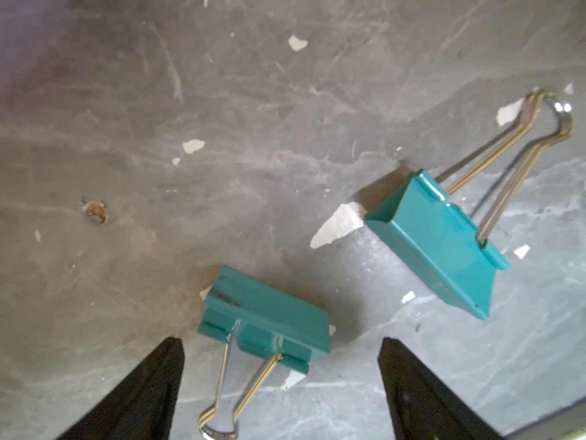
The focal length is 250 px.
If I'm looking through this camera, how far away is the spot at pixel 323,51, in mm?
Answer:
~93 millimetres
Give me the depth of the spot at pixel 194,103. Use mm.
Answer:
~94 millimetres
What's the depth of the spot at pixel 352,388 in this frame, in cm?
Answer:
~12.1 centimetres
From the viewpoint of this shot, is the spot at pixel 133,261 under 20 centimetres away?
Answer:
yes
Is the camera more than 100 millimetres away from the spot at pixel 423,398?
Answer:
no
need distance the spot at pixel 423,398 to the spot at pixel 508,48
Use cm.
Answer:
~11.8 centimetres
